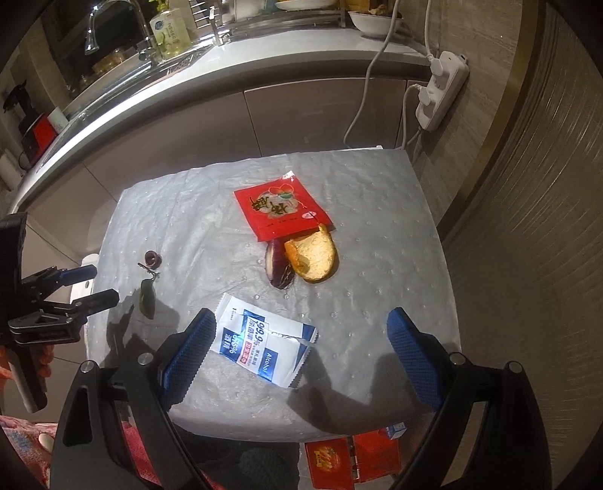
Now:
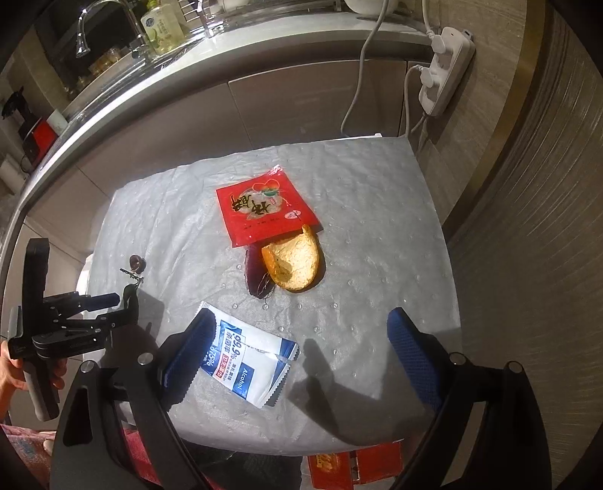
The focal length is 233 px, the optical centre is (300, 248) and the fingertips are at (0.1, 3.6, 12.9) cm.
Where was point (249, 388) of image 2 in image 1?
[274, 371]
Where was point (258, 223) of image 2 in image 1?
[279, 221]
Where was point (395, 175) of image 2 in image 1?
[395, 183]
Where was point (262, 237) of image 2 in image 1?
[284, 233]
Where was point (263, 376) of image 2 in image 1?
[287, 359]
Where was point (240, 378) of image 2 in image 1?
[264, 362]
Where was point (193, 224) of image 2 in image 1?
[211, 222]
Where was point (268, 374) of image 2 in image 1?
[291, 356]
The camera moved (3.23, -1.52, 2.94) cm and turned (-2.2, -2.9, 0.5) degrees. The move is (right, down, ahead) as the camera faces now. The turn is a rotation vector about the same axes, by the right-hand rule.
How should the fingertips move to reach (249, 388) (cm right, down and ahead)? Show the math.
Same point in image 1: (274, 371)
Lens distortion: too large to triangulate
Estimated depth ≈ 18.0 cm
Right of the camera ≈ -4.6 cm
Down from the camera ≈ 12.7 cm
Offset = (right, down, depth) − fingertips = (-4.6, 12.7, 18.0) − (0.1, 3.6, 12.9) = (-4.7, 9.1, 5.1) cm
Would the fingertips close on that exact spot? no
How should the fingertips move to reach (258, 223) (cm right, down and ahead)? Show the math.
Same point in image 1: (279, 221)
Lens distortion: small
Corrected for the turn = (279, 221) rotated by (2.2, 2.9, -0.5) degrees = (290, 212)
Shift in x = 290 − 258 = 32 px
Pixels from centre = 290 − 300 = -10 px
Depth = (focal length × move right − pixels from centre × move ahead) / shift = (233 × 3.23 − (-10) × 2.94) / 32 = (752.59 − (-29.4)) / 32 = 781.99 / 32 = 24.4 cm
Right of the camera = (x − centre x) × depth / focal length = (258 − 300) × 24.4 / 233 = -4.4 cm
Down from the camera = (y − centre y) × depth / focal length = (223 − 248) × 24.4 / 233 = -2.6 cm
Offset = (right, down, depth) − fingertips = (-4.4, -2.6, 24.4) − (0.1, 3.6, 12.9) = (-4.5, -6.2, 11.5) cm
Would the fingertips close on that exact spot? no
